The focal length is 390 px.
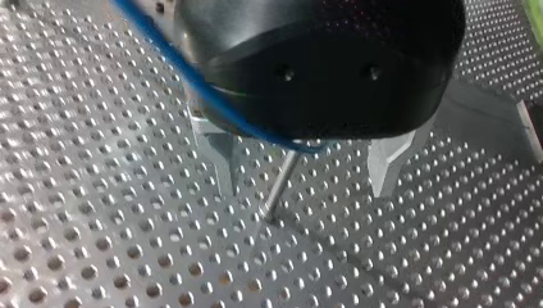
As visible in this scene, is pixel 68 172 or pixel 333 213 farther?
pixel 333 213

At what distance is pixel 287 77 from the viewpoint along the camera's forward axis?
0.08 m

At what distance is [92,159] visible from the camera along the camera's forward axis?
28.5 cm

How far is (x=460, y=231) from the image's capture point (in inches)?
13.24

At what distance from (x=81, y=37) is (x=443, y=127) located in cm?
37.4

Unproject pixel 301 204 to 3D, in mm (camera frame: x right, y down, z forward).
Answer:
(21, 34, 309)

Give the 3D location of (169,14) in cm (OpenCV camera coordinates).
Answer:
(-11.2, -15.7, 41.8)

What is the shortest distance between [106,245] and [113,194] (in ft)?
0.12

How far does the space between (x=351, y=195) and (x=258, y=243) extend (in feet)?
0.31

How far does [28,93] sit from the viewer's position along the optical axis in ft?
1.01

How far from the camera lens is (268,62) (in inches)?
3.03

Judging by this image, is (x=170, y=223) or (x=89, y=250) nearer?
(x=89, y=250)

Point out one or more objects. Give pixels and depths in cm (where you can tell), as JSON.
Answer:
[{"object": "perforated metal table", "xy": [96, 245], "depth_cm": 24.9}, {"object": "thin blue cable", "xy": [194, 72]}, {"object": "thin upright metal post", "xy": [279, 184], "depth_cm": 26.8}]

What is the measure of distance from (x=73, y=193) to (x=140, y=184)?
0.141ft

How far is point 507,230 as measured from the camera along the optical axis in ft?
1.15

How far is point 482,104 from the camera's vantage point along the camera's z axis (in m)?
0.47

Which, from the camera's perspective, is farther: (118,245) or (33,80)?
(33,80)

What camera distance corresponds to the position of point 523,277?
0.32 meters
